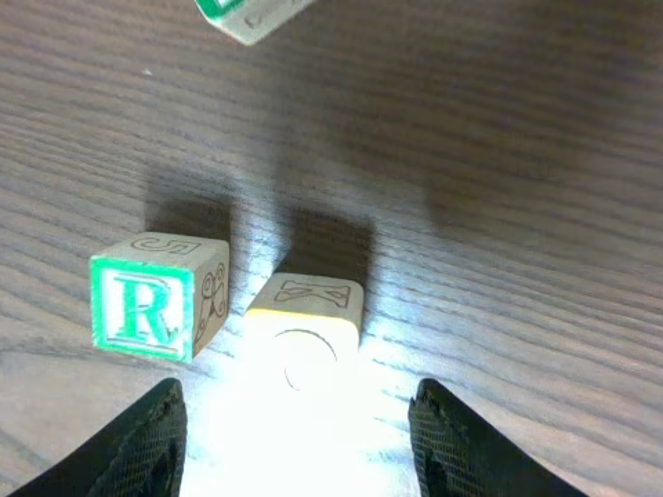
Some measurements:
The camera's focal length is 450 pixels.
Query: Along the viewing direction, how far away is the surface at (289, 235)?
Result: 13.9 centimeters
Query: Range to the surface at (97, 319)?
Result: 11.9 centimeters
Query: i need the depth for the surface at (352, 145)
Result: 13.1 centimeters
